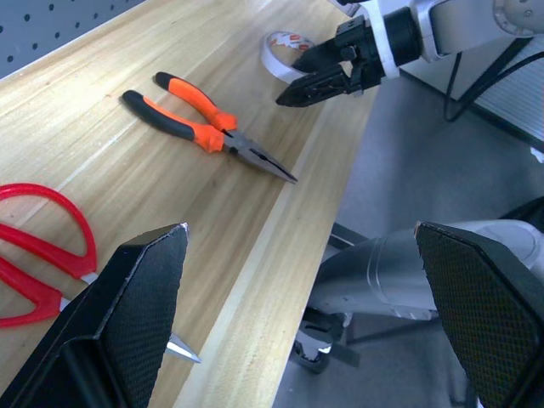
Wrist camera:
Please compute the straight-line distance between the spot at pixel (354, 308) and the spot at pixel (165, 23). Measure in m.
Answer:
0.430
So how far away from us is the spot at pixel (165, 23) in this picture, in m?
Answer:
0.386
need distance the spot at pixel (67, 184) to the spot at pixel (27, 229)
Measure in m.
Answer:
0.043
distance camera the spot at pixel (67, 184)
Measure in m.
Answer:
0.248
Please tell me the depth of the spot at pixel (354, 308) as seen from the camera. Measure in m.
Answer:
0.452
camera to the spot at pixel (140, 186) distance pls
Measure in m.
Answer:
0.268
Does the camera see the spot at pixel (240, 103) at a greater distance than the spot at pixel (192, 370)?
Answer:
Yes
